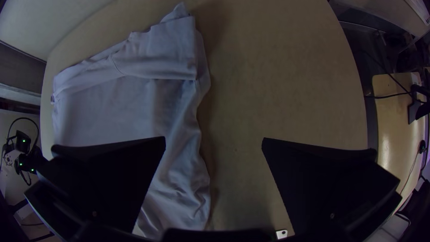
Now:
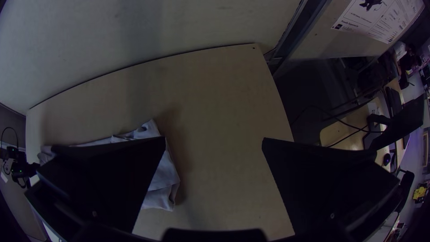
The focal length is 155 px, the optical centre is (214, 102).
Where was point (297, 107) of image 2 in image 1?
hidden
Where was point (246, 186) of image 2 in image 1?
[304, 100]
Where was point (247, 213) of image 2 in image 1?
hidden
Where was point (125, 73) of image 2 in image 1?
out of view
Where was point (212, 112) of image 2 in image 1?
[259, 7]
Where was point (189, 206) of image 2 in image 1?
[219, 123]
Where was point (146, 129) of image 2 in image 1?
[176, 12]
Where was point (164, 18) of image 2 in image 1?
out of view
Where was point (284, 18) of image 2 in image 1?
out of view
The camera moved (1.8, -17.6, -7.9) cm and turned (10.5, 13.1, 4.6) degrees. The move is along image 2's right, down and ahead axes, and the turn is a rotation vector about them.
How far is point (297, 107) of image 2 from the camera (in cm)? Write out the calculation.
In image 1: hidden, so can't triangulate
Estimated depth ≈ 136.1 cm
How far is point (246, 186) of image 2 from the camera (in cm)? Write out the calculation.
In image 1: (304, 100)
Lens distortion: too large to triangulate
Estimated depth ≈ 33.6 cm
